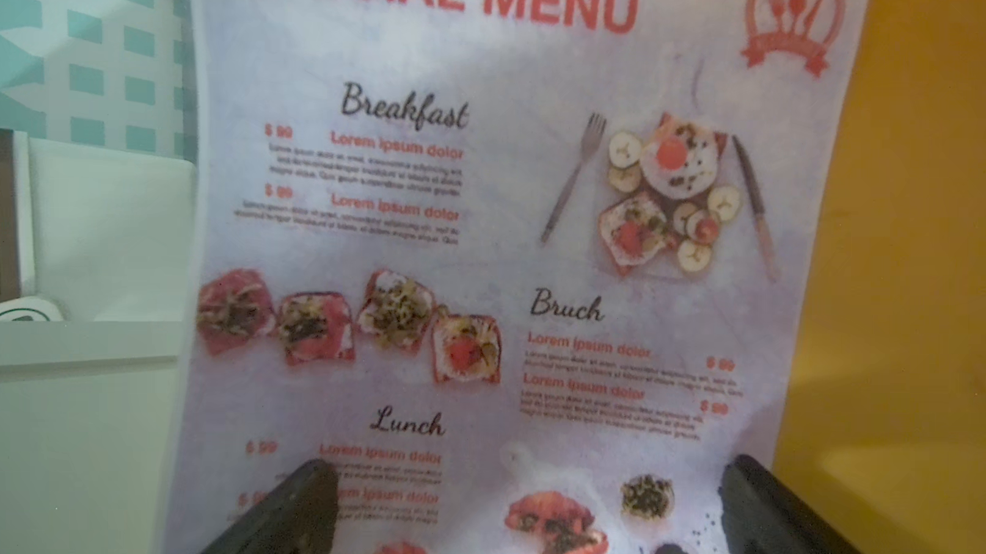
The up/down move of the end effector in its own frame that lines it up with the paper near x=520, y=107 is 8 centimetres up.
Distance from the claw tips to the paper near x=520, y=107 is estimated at 8 centimetres.
